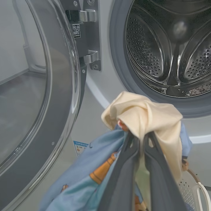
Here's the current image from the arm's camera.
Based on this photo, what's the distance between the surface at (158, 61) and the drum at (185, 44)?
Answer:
12.5cm
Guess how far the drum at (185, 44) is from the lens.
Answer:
52.4cm
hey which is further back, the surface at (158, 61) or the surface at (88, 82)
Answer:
the surface at (158, 61)
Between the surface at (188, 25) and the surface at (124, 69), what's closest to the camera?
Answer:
the surface at (124, 69)
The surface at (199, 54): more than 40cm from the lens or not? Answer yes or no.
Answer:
yes
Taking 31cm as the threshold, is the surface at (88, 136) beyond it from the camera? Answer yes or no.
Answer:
yes
